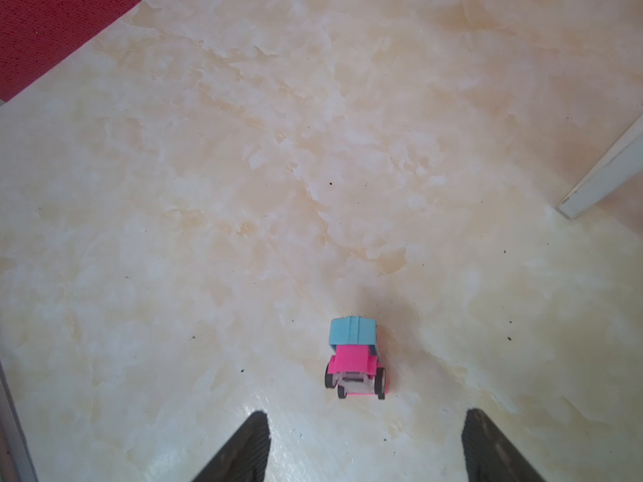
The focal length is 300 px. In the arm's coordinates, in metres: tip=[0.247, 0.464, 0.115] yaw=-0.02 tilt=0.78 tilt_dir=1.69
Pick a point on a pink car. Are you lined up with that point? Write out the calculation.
Pink car: pixel (354, 370)
Spot straight below the gripper: (379, 397)
Gap right in the image ~ -0.011 m
Gap up in the image ~ 0.013 m
Image right, in the arm's axes = (cos(yaw), sin(yaw)) = (cos(-0.02), sin(-0.02)) = (1.000, -0.020)
Image up, in the arm's axes = (-sin(yaw), cos(yaw)) = (0.020, 1.000)
Move = gap right * image right + gap up * image up = -0.011 * (1.000, -0.020) + 0.013 * (0.020, 1.000) = (-0.011, 0.013) m
Target = tip + move = (0.247, 0.464) + (-0.011, 0.013) = (0.236, 0.477) m
Length of the move = sqrt((-0.011)**2 + 0.013**2) = 0.017 m
Lined up (within 0.02 m)? 0.017 < 0.02, so yes
